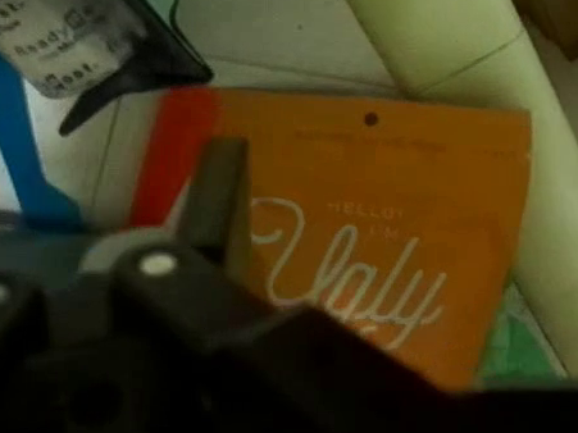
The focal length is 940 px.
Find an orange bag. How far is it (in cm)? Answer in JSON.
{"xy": [391, 179], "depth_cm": 37.6}
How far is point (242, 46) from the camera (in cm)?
35.1
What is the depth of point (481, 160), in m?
0.373
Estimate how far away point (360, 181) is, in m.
0.377
